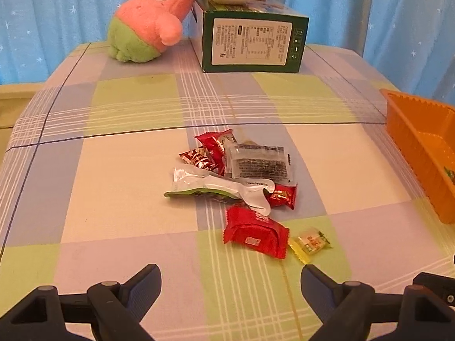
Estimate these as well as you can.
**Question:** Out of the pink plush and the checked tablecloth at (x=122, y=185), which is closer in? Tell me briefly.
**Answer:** I'd say the checked tablecloth.

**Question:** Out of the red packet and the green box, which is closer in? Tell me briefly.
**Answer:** I'd say the red packet.

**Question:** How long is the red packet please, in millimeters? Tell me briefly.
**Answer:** It's 65 millimeters long.

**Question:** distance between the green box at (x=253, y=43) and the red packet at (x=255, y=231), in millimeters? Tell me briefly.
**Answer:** Looks like 398 millimeters.

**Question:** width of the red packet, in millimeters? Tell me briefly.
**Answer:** Approximately 34 millimeters.

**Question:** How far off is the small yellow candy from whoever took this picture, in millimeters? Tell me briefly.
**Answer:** 285 millimeters.

